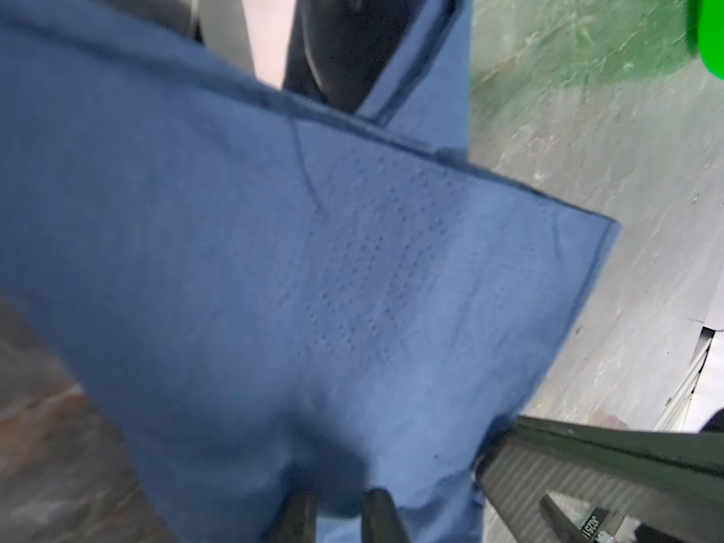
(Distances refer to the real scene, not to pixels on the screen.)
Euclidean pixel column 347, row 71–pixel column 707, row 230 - 0.364 meters
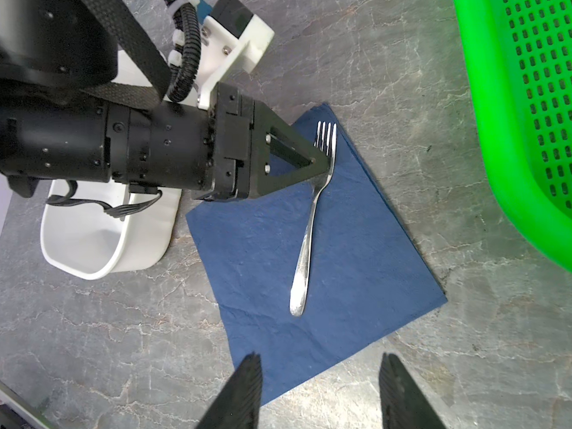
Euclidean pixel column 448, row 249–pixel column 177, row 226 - 0.296 meters
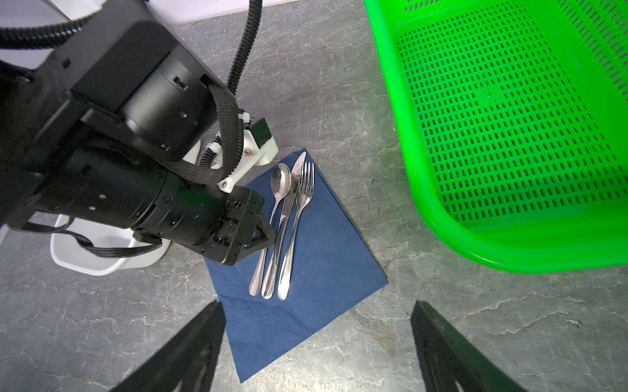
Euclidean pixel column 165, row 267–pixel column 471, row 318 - 0.395 meters
